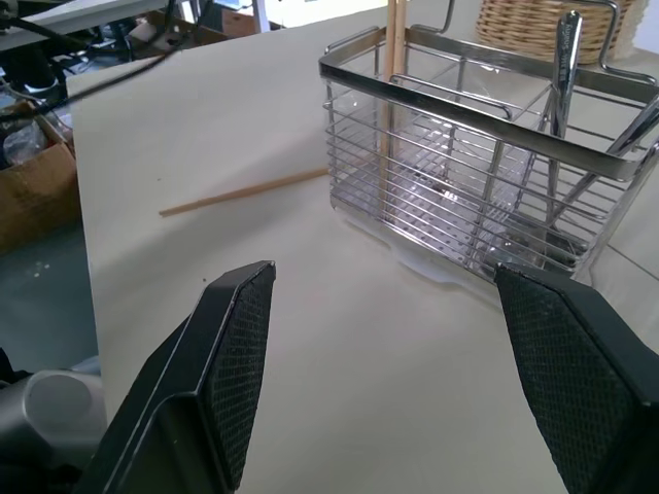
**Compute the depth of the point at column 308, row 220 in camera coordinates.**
36.2 centimeters

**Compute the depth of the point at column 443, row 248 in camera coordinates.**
30.7 centimeters

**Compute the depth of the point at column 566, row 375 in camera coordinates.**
6.9 centimeters

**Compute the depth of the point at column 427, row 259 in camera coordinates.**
31.2 centimeters

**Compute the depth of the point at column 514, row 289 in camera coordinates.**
9.0 centimeters

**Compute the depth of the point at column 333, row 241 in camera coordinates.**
34.2 centimeters

